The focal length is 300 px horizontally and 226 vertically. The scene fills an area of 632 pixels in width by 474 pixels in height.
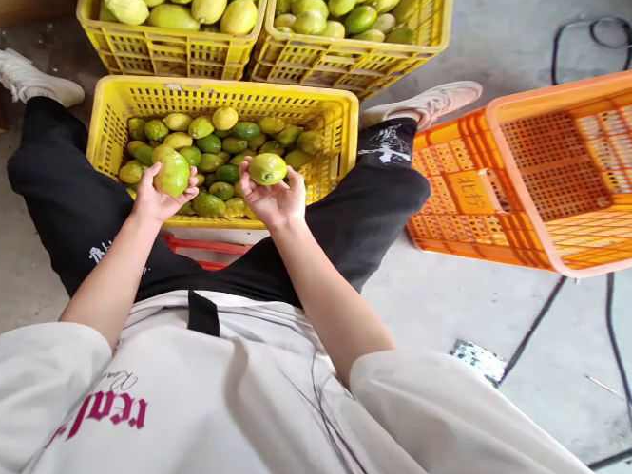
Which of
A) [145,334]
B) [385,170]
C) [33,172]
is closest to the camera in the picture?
[145,334]

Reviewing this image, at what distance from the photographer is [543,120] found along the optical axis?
1.085 meters

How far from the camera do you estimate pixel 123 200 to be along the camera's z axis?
382 mm

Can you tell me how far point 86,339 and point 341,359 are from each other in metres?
0.250

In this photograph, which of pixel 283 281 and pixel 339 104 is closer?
pixel 283 281

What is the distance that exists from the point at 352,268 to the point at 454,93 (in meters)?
0.674

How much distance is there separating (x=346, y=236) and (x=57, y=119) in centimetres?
61.4

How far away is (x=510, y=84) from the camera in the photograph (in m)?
1.041

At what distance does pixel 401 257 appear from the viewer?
949 millimetres

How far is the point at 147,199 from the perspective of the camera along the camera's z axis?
0.369 m

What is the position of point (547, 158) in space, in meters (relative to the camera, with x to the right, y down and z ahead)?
(0.602, -0.306, 1.111)

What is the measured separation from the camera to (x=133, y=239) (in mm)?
349

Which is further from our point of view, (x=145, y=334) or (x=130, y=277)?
(x=130, y=277)

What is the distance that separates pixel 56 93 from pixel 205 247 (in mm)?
598

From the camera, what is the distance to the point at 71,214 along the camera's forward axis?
32.7 centimetres

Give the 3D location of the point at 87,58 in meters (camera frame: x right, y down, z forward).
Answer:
(-0.568, -0.629, 0.557)

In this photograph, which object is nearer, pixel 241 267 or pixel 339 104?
pixel 241 267

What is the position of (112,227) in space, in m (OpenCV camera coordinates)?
(-0.275, -0.009, 0.352)

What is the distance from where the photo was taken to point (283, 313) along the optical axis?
37.8 centimetres

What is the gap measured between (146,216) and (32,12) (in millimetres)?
842

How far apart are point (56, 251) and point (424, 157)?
0.774 metres

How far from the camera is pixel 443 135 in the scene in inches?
28.79

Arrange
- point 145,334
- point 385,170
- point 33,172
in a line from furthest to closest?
point 385,170 → point 33,172 → point 145,334
